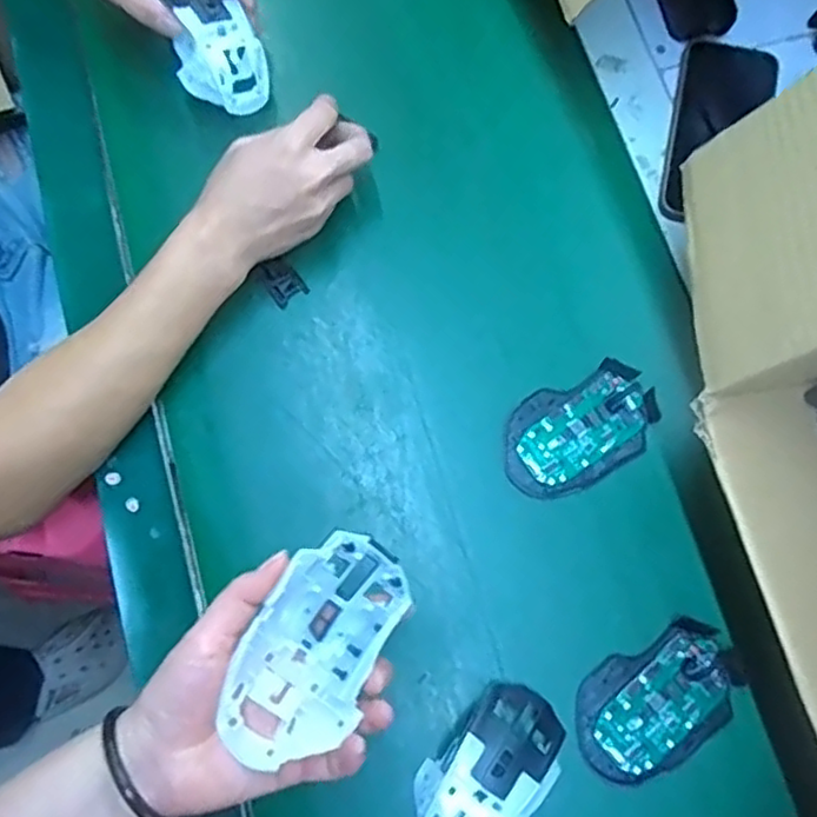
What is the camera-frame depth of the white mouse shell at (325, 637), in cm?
37.8
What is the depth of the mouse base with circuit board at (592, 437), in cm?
53.3
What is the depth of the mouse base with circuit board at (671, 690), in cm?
48.9
